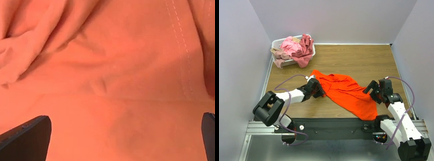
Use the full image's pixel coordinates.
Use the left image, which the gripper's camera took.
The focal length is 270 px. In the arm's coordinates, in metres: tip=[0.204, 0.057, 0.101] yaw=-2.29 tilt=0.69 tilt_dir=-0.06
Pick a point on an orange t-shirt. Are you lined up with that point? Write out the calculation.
Orange t-shirt: pixel (106, 44)
Going straight down, the gripper lands at: (168, 83)
Offset right in the picture ≈ -0.056 m
Offset up in the picture ≈ 0.026 m
Picture right, in the arm's axes = (cos(yaw), sin(yaw)) = (cos(-2.29), sin(-2.29)) = (-0.659, -0.752)
Picture up, in the arm's axes = (-sin(yaw), cos(yaw)) = (0.752, -0.659)
Move = offset right · picture right + offset up · picture up = -0.056 · (-0.659, -0.752) + 0.026 · (0.752, -0.659) = (0.056, 0.025) m
Target = tip + move = (0.204, 0.057) + (0.056, 0.025) = (0.260, 0.082) m
Length of the move = √(0.056² + 0.025²) = 0.061 m
Lined up (within 0.02 m)? 0.061 ≥ 0.02, so no
